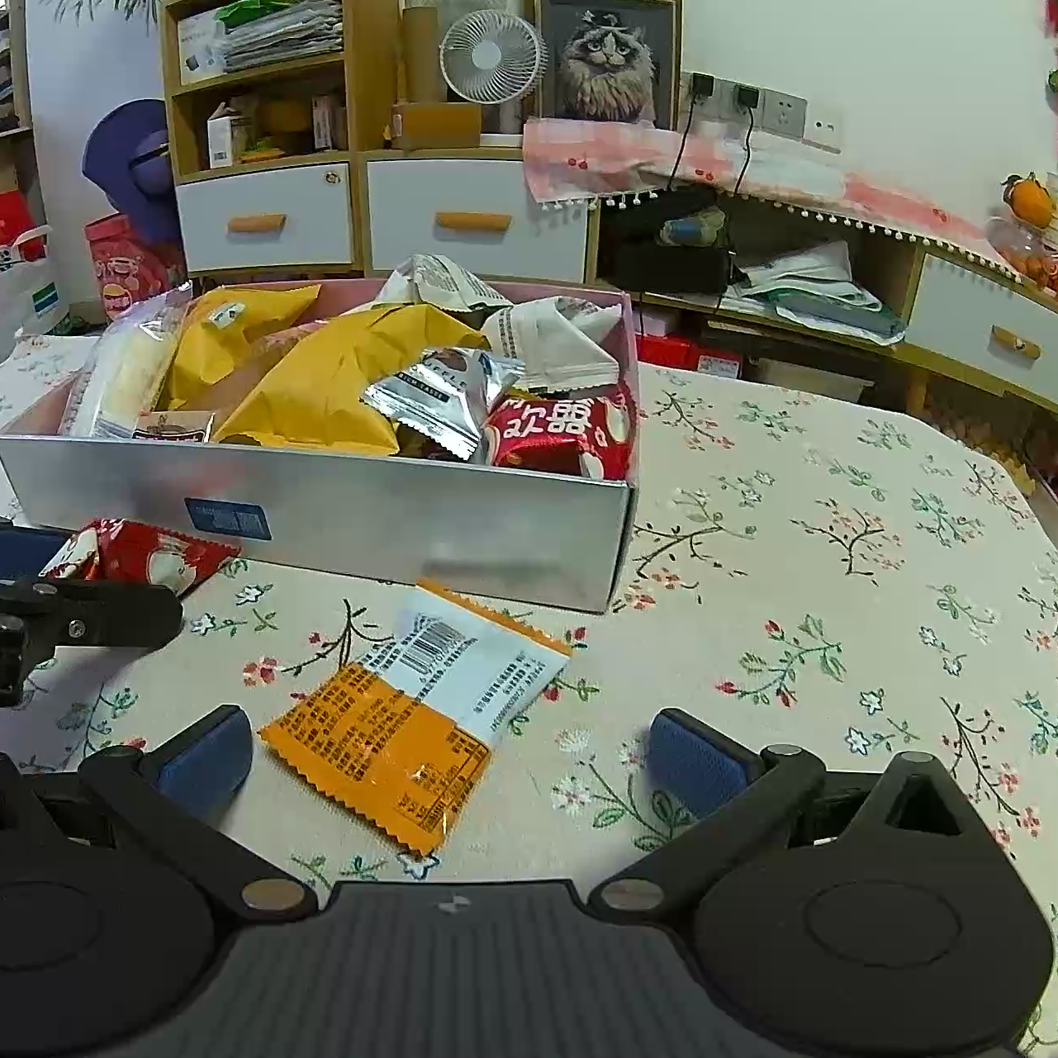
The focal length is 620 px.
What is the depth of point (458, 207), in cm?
85.6
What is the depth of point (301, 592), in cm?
19.1
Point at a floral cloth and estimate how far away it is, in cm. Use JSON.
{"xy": [837, 582], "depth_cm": 19.6}
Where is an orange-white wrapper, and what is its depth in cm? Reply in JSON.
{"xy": [396, 735], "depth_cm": 14.0}
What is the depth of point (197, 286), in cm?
110.1
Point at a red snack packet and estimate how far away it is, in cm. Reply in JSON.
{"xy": [576, 437], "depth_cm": 16.5}
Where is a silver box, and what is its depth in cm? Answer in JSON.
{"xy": [511, 533], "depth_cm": 17.2}
